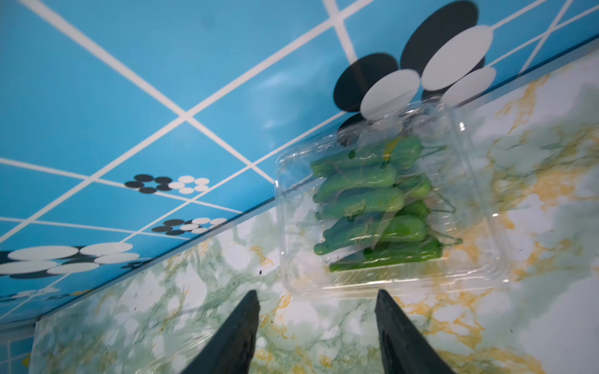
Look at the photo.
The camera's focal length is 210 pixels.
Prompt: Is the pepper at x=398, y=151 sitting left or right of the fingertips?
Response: right

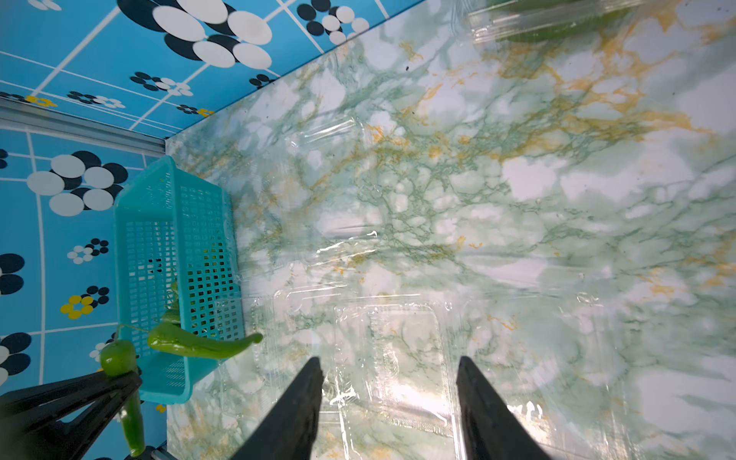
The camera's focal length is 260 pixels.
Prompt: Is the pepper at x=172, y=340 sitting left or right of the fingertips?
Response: left

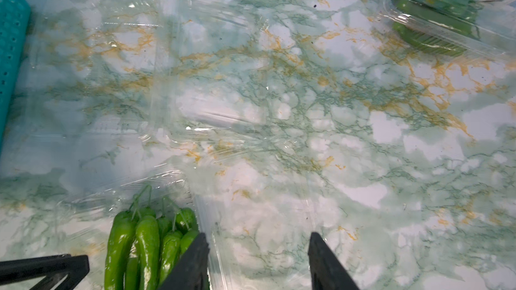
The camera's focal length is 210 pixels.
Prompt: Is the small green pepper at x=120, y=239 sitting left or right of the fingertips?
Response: left

